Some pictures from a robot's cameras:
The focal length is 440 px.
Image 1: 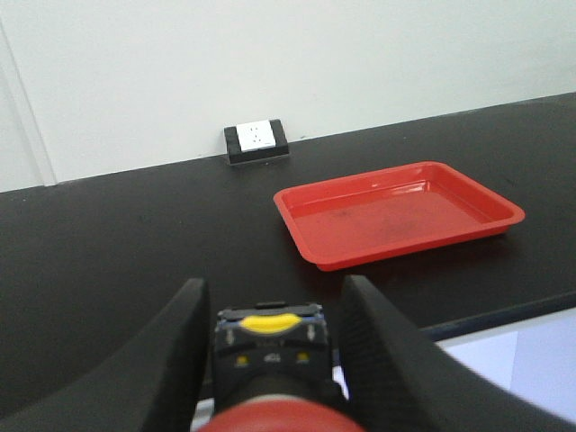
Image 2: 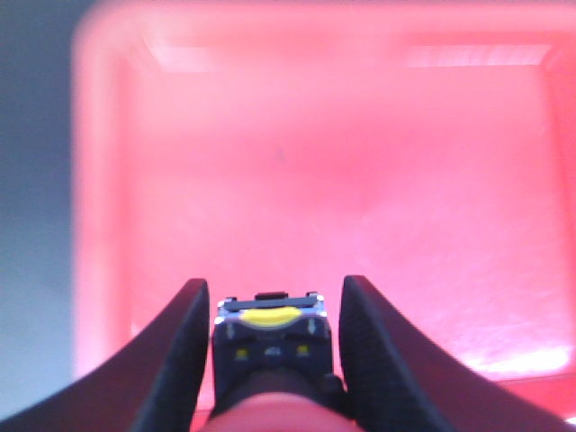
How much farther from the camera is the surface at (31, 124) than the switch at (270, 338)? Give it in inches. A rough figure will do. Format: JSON {"value_in": 6}
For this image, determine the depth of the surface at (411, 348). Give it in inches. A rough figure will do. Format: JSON {"value_in": 3}
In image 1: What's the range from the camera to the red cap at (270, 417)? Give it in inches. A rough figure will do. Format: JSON {"value_in": 3}
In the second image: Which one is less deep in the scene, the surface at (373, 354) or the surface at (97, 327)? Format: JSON {"value": "surface at (373, 354)"}
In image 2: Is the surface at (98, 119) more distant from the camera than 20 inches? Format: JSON {"value": false}
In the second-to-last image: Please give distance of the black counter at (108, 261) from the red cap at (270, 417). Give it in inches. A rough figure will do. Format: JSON {"value_in": 27}
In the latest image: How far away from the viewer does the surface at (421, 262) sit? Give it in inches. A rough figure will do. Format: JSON {"value_in": 11}
